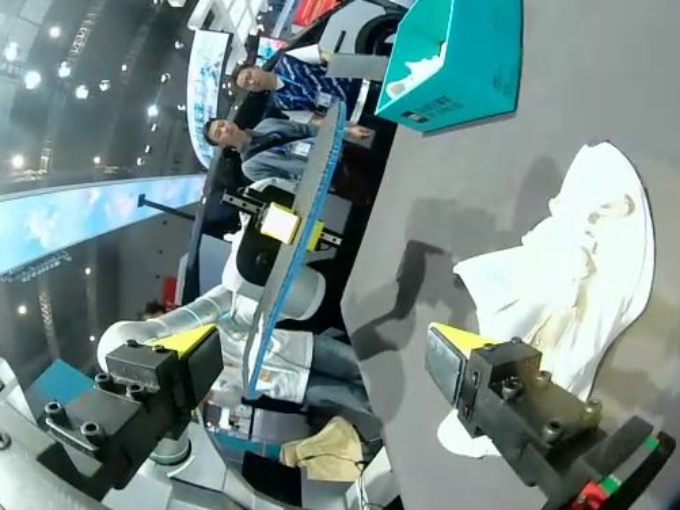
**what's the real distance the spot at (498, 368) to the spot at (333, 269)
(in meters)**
2.686 meters

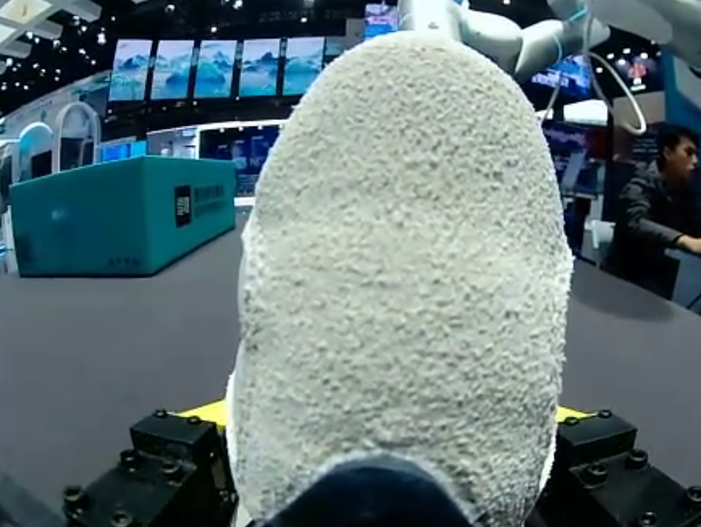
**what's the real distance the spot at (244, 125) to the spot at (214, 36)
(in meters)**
1.703 meters

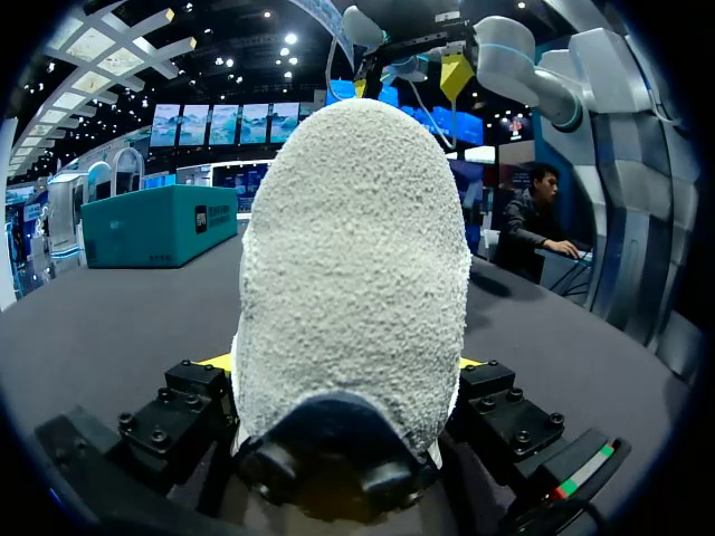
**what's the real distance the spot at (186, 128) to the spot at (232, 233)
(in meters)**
5.609 meters

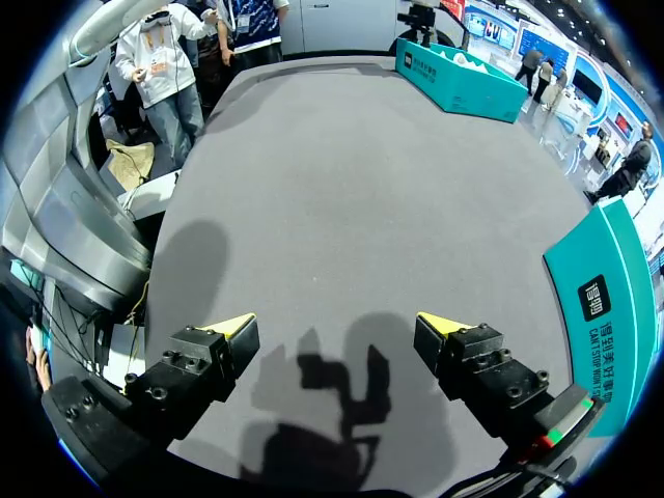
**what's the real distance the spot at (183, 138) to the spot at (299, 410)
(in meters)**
1.472 meters

